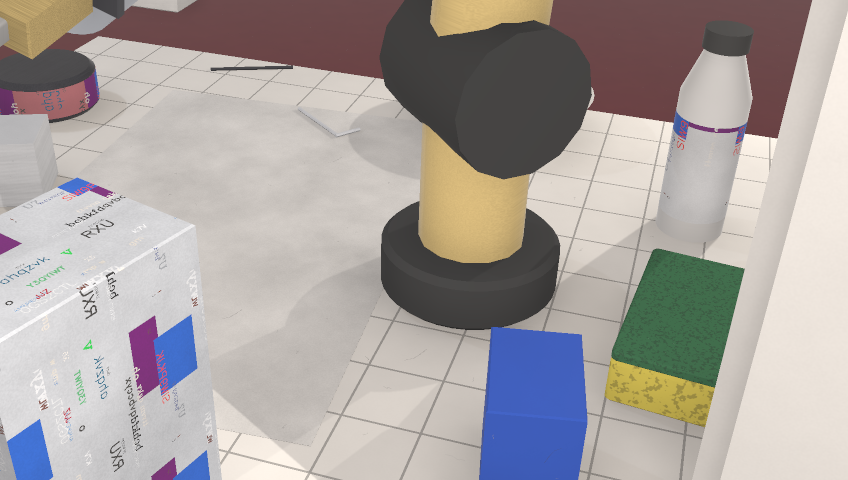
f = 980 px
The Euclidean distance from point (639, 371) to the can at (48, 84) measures 53 centimetres.
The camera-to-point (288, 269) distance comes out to 63 centimetres.
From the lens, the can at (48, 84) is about 79 centimetres away.
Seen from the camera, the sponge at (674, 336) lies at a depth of 53 centimetres.
